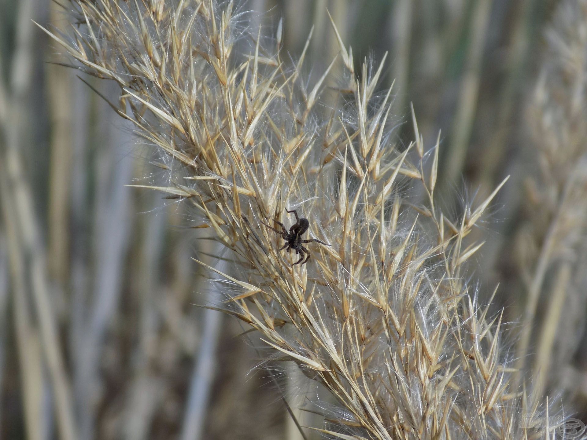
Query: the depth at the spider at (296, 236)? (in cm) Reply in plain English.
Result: Its depth is about 16.8 centimeters.
